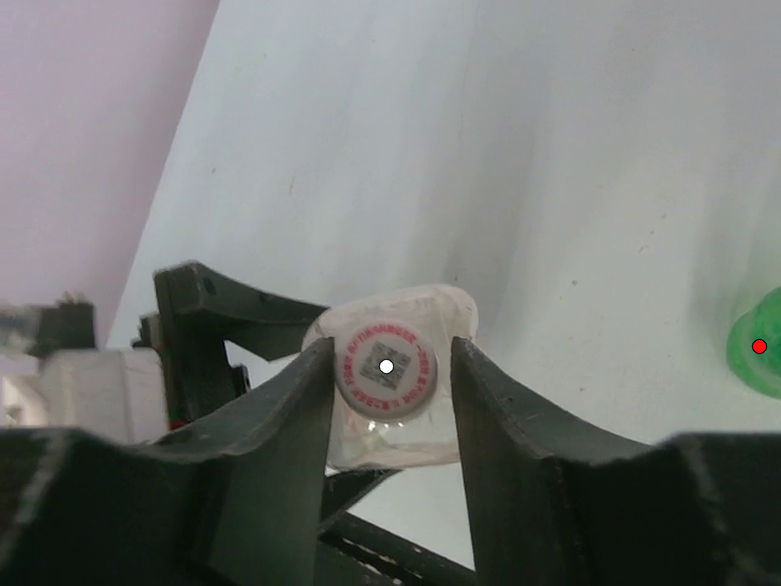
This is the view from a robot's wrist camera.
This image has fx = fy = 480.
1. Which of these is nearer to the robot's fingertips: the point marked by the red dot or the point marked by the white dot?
the point marked by the white dot
